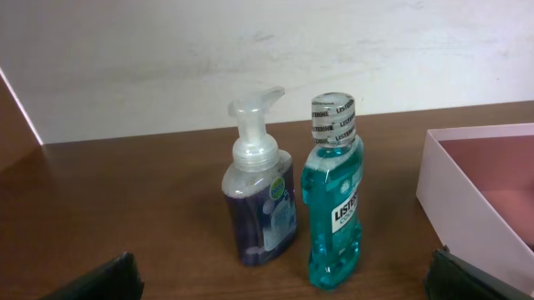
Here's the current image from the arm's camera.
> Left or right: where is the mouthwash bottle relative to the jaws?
right
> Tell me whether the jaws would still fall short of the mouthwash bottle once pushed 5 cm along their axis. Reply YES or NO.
YES
